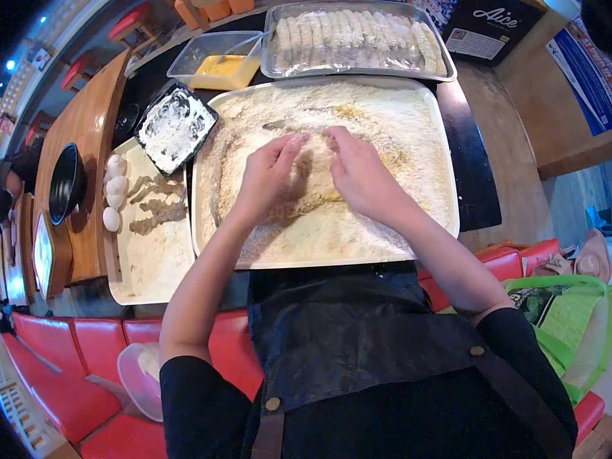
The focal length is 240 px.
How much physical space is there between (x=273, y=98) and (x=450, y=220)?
1.129 ft

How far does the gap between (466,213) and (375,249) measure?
0.554ft

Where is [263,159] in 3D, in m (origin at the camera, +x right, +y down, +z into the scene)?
(-0.053, -0.086, 0.276)

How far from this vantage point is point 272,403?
17.7 cm

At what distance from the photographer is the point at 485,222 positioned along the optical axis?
0.309 m

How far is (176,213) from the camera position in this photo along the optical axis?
0.358 m

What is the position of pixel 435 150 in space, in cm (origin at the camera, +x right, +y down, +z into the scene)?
(20.4, -13.0, 31.9)

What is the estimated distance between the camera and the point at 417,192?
0.313 meters

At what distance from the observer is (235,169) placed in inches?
14.05

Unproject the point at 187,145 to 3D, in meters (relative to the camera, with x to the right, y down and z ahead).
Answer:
(-0.207, -0.148, 0.352)

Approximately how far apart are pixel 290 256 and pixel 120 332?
0.831 meters

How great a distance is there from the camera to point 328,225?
13.22 inches

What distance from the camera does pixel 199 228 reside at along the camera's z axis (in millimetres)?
359

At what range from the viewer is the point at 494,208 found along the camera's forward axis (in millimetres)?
308

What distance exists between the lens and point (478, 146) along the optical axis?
316mm
